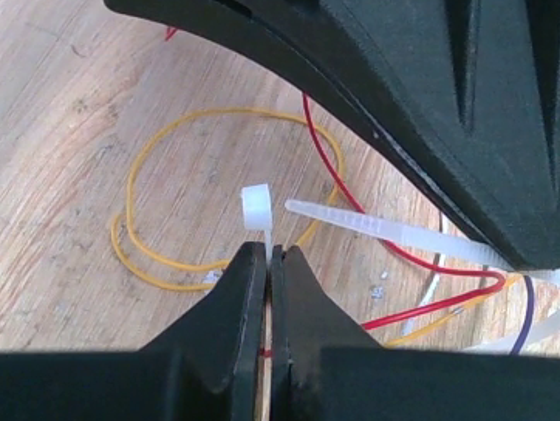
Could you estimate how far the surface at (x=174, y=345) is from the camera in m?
0.083
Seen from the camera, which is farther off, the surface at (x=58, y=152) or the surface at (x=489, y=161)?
surface at (x=58, y=152)
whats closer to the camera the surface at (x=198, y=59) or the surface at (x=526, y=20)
surface at (x=526, y=20)
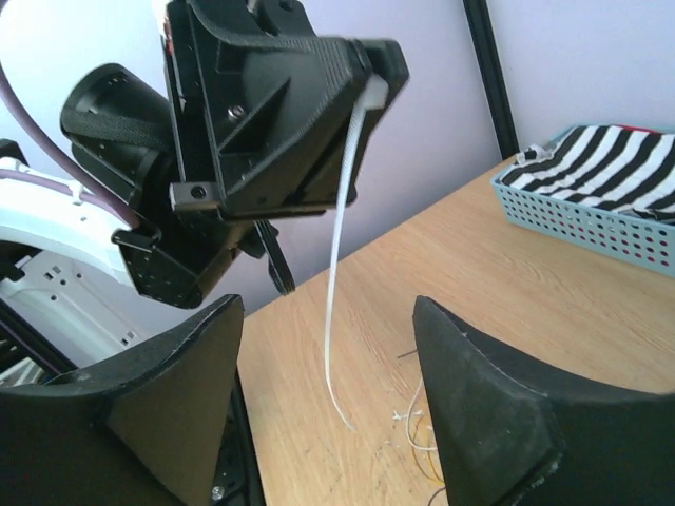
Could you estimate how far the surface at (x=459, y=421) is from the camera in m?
0.103
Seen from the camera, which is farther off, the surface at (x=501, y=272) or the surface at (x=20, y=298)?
surface at (x=501, y=272)
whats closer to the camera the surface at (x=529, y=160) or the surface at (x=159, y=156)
surface at (x=159, y=156)
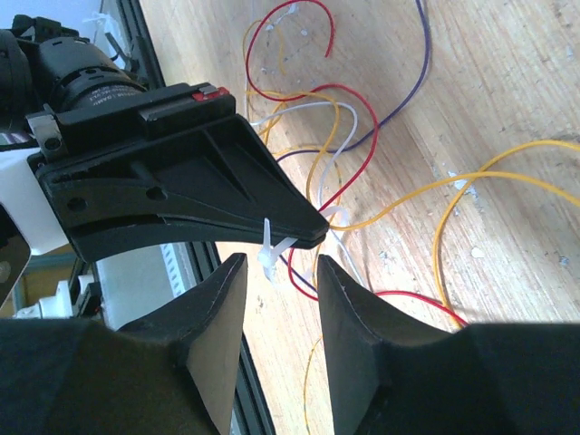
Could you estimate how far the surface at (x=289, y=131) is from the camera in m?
0.275
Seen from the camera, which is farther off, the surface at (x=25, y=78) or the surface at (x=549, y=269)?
surface at (x=25, y=78)
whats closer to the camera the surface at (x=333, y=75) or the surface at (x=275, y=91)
surface at (x=333, y=75)
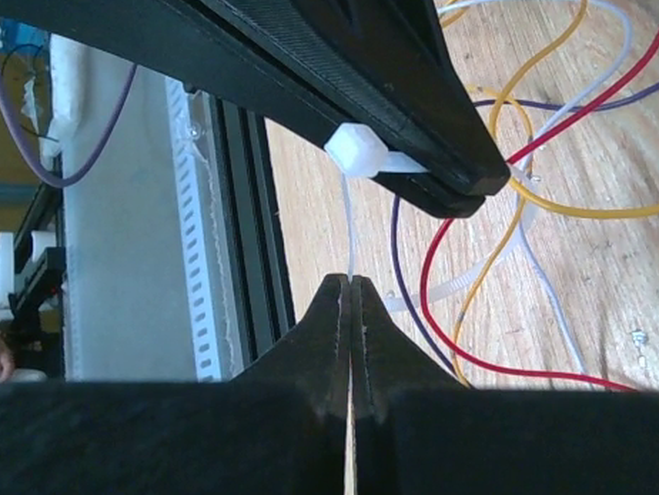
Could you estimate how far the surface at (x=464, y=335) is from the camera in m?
0.221
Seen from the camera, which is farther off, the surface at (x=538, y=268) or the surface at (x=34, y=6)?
surface at (x=538, y=268)
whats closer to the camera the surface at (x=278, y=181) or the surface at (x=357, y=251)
surface at (x=357, y=251)
